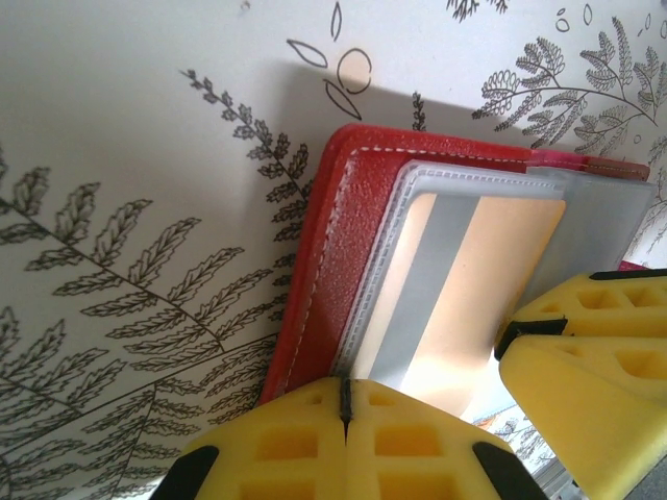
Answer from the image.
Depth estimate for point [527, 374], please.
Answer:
0.108 m
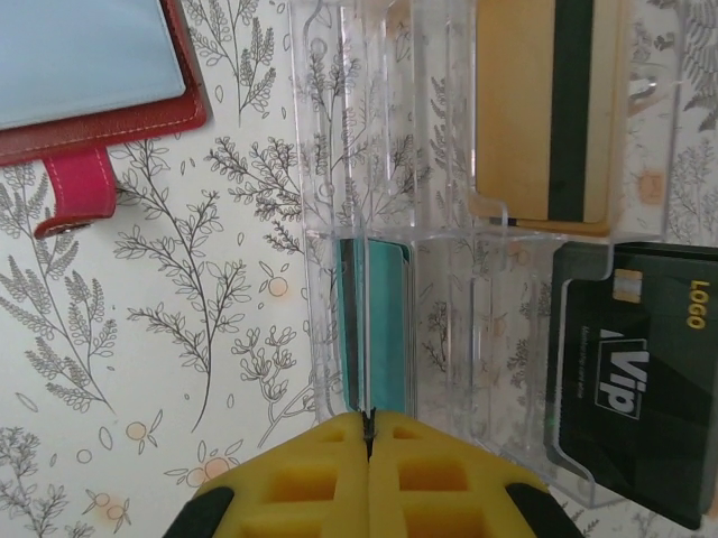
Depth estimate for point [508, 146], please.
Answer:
0.155 m
